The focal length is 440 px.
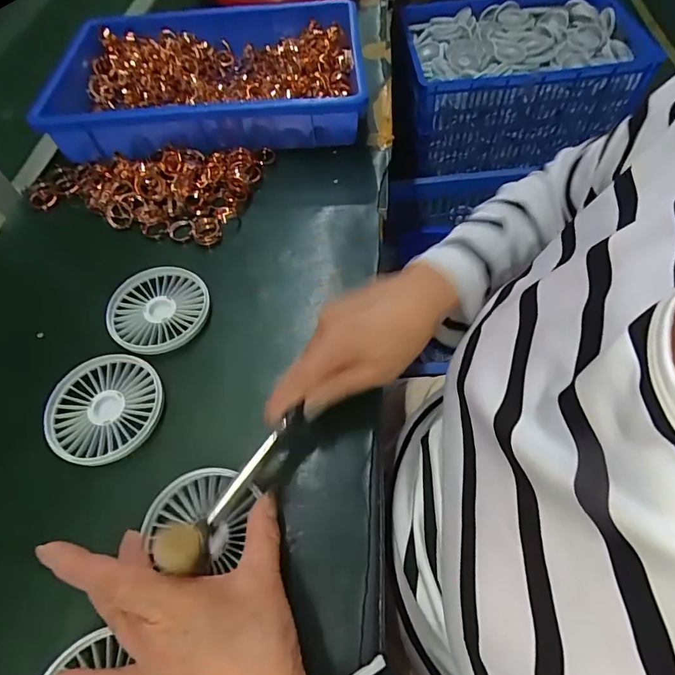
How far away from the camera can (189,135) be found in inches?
18.74

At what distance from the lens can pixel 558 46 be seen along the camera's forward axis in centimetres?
134.4

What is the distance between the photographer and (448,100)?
122.9 cm

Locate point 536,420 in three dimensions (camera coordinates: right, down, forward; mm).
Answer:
(93, 38, 206)

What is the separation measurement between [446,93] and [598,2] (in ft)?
2.464

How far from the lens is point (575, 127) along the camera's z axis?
1.318 m

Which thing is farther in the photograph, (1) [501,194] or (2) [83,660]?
(1) [501,194]

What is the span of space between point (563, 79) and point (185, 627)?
4.936 ft

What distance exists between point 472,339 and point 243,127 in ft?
1.172

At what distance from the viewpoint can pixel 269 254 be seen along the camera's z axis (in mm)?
433

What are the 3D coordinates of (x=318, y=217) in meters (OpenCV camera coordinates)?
(-0.020, -0.124, 0.451)

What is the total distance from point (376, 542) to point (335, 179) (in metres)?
0.366

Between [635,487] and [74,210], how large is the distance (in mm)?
525

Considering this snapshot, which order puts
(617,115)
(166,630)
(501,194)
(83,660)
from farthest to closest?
(617,115) > (501,194) > (83,660) > (166,630)

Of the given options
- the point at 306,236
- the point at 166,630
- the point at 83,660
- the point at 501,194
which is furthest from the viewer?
the point at 306,236

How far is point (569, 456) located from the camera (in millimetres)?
185

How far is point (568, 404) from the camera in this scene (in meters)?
0.195

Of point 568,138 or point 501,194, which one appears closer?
point 501,194

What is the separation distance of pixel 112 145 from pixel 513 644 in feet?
1.831

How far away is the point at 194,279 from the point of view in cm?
40.9

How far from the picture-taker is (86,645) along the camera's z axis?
0.886 feet

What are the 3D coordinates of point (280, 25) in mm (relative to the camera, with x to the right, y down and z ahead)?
(-78, -428, 594)

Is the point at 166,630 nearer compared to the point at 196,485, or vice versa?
the point at 166,630
